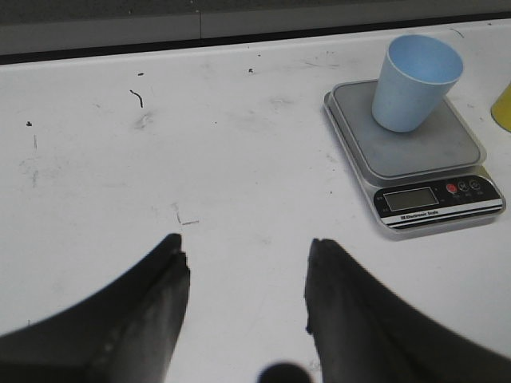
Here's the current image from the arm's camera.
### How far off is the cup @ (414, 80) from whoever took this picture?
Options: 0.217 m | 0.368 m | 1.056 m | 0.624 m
0.368 m

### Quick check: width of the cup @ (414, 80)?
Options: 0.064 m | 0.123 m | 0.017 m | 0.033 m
0.064 m

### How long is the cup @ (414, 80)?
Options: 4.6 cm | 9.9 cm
9.9 cm

